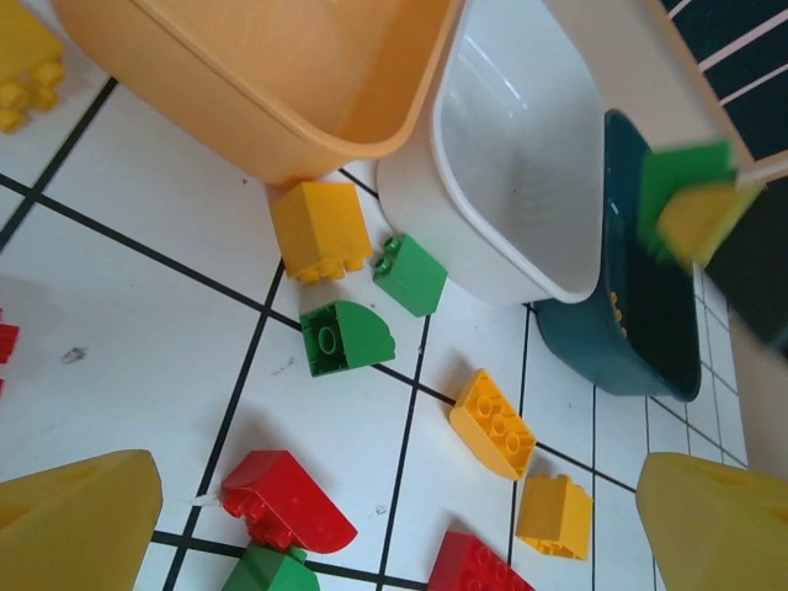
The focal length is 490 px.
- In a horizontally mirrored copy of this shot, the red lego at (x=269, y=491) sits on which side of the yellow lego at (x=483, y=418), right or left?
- right
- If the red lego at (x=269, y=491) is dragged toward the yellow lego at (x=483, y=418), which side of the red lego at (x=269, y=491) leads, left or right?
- right
